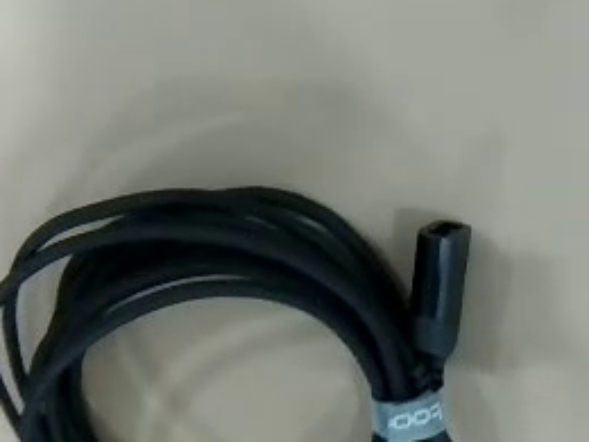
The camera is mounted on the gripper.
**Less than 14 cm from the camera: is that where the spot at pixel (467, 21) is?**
no

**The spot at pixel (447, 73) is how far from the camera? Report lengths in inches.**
7.9 in

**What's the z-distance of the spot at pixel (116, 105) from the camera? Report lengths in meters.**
0.223 m

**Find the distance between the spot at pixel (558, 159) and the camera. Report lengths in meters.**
0.198 m

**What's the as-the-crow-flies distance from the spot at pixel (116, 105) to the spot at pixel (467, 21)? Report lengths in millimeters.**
96 mm

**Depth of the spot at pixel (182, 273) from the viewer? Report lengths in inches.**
8.0 in

